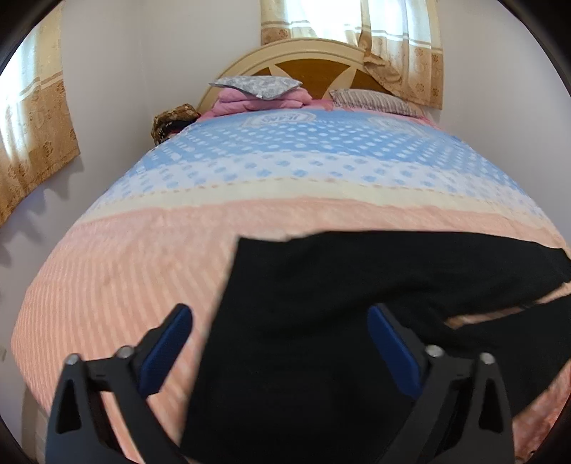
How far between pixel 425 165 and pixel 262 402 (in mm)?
642

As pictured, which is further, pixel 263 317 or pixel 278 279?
pixel 278 279

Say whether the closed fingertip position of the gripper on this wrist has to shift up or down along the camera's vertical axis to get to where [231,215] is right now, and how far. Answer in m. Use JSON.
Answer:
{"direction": "up", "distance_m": 0.080}

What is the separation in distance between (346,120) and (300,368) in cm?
99.5

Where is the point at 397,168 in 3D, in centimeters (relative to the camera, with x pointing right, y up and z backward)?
(28.6, 18.4, -45.3)

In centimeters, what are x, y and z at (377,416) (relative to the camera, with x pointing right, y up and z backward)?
(7.9, -13.9, -12.3)

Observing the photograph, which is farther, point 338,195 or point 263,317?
point 338,195

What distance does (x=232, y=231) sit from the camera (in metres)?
0.312

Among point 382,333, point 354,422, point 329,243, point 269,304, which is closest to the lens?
point 382,333

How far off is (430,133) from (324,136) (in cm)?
67.9

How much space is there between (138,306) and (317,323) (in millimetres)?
205

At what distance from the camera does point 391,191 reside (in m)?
0.373

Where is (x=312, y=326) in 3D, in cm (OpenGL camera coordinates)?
(3.0, -7.5, -18.9)

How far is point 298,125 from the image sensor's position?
75.3 cm

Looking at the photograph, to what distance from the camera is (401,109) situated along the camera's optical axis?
1.100 m

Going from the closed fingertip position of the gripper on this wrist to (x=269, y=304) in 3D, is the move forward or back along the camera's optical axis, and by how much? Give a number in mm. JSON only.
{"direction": "forward", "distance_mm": 81}

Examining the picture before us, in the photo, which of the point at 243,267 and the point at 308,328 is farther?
the point at 243,267

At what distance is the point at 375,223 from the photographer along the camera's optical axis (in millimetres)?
307

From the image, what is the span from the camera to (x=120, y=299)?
0.222 metres

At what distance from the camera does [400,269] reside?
0.228 metres

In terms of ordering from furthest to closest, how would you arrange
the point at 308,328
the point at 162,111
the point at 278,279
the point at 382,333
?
the point at 162,111 → the point at 278,279 → the point at 308,328 → the point at 382,333

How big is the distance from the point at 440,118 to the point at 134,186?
2222 mm

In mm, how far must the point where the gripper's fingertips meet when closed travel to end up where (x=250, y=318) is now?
83

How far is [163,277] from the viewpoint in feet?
0.825

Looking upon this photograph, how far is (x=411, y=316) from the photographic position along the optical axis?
18.6cm

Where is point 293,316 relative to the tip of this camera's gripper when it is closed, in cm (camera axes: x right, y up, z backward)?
(1.4, -3.2, -6.3)

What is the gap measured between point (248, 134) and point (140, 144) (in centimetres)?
134.5
